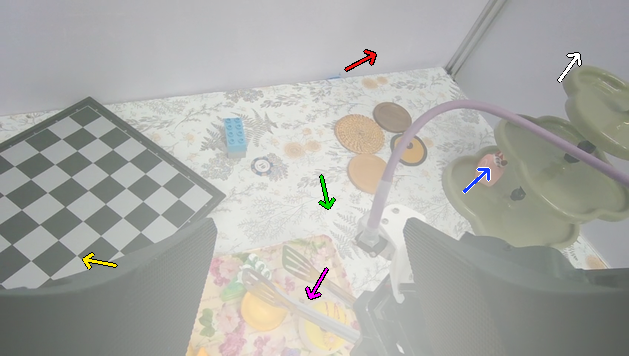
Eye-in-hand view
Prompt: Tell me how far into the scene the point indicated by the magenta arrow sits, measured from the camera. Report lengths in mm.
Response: 466 mm

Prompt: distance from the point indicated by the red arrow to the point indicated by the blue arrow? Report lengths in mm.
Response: 364 mm

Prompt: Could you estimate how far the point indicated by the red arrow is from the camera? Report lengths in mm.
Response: 748 mm

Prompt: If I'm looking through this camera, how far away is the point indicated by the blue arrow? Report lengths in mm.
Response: 637 mm

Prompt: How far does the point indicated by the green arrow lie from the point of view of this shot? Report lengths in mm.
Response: 561 mm

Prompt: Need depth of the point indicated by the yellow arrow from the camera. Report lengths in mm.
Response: 418 mm

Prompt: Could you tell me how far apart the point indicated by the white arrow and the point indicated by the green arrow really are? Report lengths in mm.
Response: 601 mm

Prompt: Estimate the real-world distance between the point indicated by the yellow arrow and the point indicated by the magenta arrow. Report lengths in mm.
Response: 309 mm

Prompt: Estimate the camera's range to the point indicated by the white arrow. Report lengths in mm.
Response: 644 mm

